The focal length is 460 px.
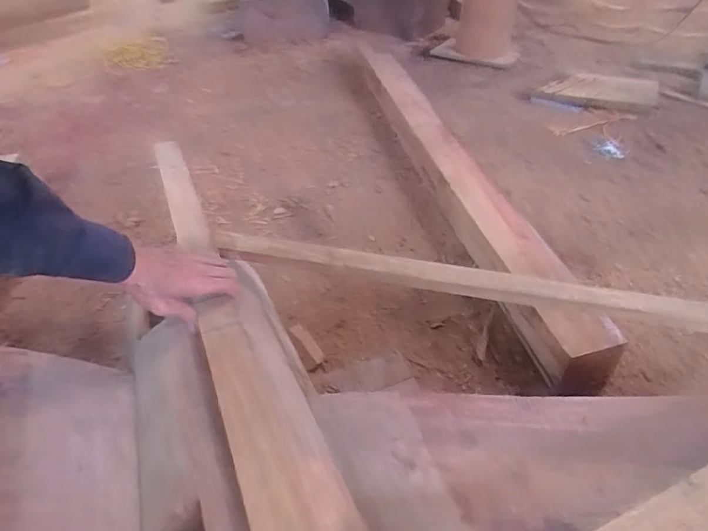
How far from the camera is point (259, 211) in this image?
4.548 feet

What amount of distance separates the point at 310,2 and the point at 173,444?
2.648 meters

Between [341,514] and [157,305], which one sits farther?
[157,305]

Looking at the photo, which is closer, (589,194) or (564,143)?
(589,194)

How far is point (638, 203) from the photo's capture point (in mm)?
1373

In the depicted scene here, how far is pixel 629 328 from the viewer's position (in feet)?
3.343

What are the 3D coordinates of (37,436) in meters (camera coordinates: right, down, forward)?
(-0.355, 0.191, 0.511)

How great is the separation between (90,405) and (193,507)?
204 millimetres

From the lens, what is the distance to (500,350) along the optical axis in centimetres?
98.0

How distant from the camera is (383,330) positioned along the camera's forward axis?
1033 millimetres

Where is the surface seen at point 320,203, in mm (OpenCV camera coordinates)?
(-103, -191, 1400)

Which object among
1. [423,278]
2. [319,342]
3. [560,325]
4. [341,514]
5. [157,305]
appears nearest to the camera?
[341,514]

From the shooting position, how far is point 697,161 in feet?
4.922

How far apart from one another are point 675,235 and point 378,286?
2.722ft

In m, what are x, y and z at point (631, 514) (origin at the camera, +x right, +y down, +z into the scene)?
(0.248, 0.223, 0.408)

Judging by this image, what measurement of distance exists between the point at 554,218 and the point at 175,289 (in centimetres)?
108.7

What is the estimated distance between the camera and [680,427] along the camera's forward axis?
0.524 meters

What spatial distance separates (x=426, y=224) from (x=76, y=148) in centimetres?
135.7

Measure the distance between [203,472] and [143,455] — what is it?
0.287 feet

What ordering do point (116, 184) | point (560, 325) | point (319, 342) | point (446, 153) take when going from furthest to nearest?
point (116, 184)
point (446, 153)
point (319, 342)
point (560, 325)

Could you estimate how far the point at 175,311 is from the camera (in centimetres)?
57.0

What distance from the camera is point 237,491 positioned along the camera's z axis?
1.386ft

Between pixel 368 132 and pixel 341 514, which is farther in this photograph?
pixel 368 132
